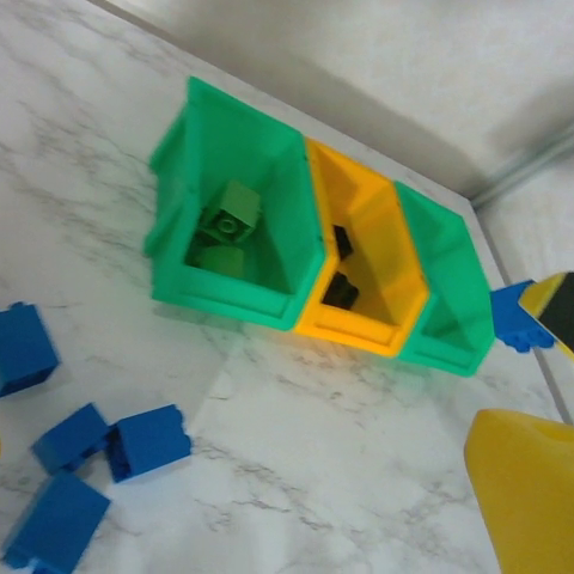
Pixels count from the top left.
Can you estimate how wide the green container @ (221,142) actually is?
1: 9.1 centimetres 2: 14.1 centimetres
2
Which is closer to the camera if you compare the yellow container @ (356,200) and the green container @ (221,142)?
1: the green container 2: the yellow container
1
